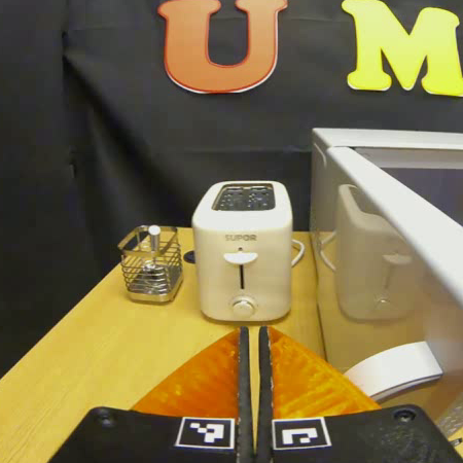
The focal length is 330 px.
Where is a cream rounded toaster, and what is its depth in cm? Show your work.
Pixel: (246, 213)
Endpoints: (195, 252), (292, 249)
Span in the image = sqrt((292 - 195)**2 + (252 - 249)**2) = 97 px
Physical span ~ 10.9 cm
Depth = focal length * physical span / span in the image = 330 * 10.9 / 97 = 37.1 cm
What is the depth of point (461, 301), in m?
0.090
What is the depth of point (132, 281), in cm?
40.8
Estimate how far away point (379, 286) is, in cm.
17.1
